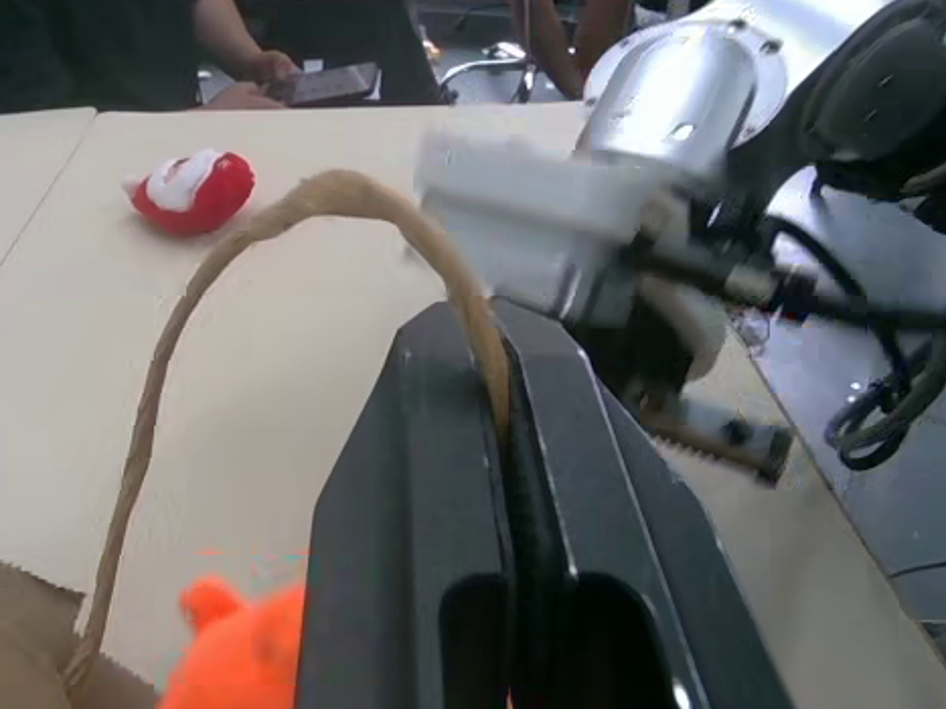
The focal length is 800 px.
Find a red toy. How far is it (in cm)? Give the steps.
Location: (193, 193)
Edges: (146, 216), (250, 170)
Size in pixels = √((250 - 146)² + (216 - 170)²) = 114 px
Physical size ≈ 7.3 cm
Distance from the camera = focal length · physical size / size in pixels = 800 · 7.3 / 114 = 51.2 cm
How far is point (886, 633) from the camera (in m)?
0.284
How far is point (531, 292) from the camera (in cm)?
19.9
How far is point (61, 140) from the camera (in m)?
0.691
